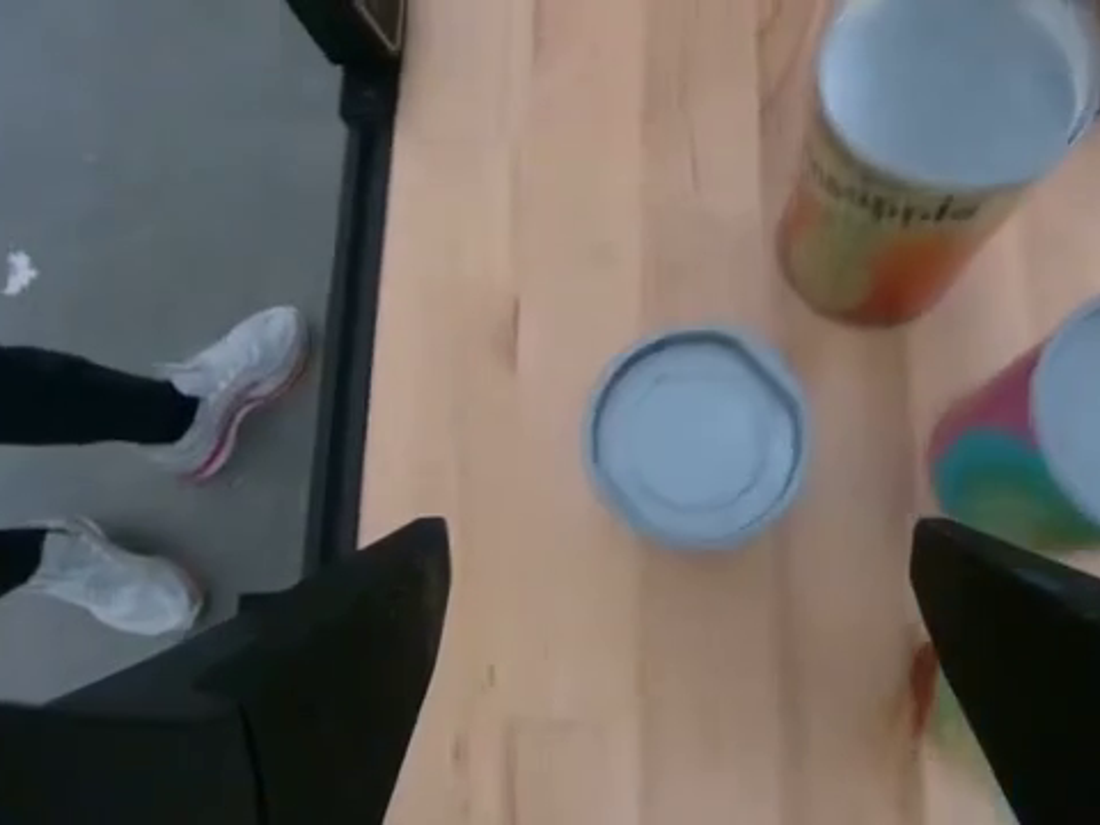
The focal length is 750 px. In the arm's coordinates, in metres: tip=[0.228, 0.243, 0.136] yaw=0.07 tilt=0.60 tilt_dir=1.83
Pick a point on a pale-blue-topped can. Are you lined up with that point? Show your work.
Pale-blue-topped can: at (695, 436)
Going straight down, the gripper lands at: (709, 569)
Error right in the picture ≈ -0.003 m
Error up in the picture ≈ 0.035 m
Picture right, in the arm's axes = (cos(yaw), sin(yaw)) = (cos(0.07), sin(0.07)) = (0.998, 0.070)
Picture up, in the arm's axes = (-sin(yaw), cos(yaw)) = (-0.070, 0.998)
Move = error right · picture right + error up · picture up = -0.003 · (0.998, 0.070) + 0.035 · (-0.070, 0.998) = (-0.005, 0.035) m
New position = tip + move = (0.228, 0.243) + (-0.005, 0.035) = (0.223, 0.278) m
Length of the move = √((-0.005)² + 0.035²) = 0.035 m
Lined up (within 0.02 m)? 0.035 ≥ 0.02, so no
